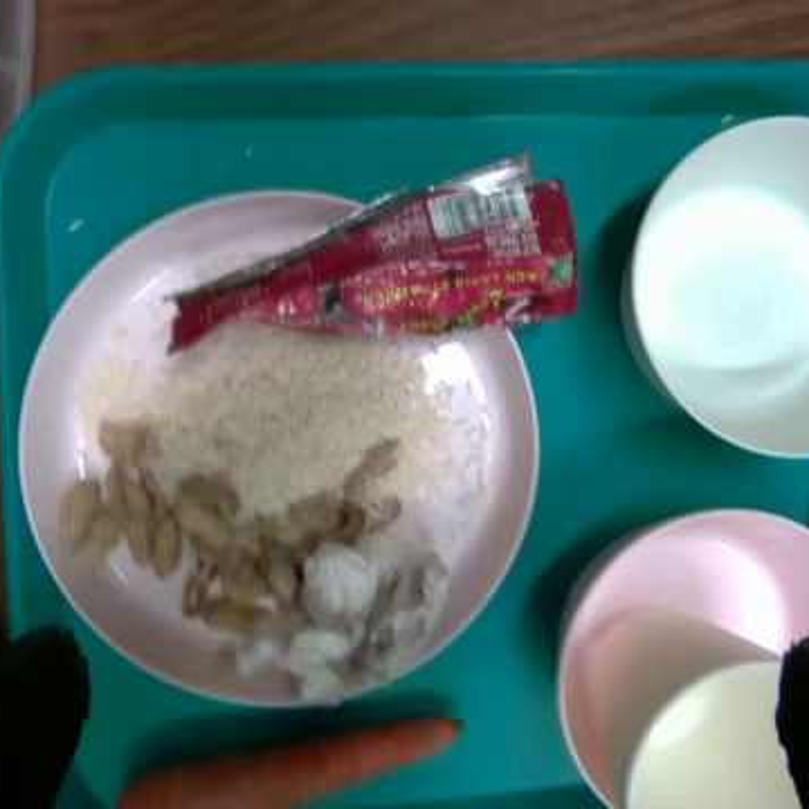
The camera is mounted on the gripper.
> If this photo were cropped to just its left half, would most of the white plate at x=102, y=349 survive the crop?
Yes
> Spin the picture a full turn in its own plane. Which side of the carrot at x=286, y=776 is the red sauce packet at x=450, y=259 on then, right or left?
Right
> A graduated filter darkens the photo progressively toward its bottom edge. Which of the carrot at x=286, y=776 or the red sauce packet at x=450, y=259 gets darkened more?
The carrot
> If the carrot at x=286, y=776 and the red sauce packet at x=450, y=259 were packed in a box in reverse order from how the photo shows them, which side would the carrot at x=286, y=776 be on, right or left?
Right
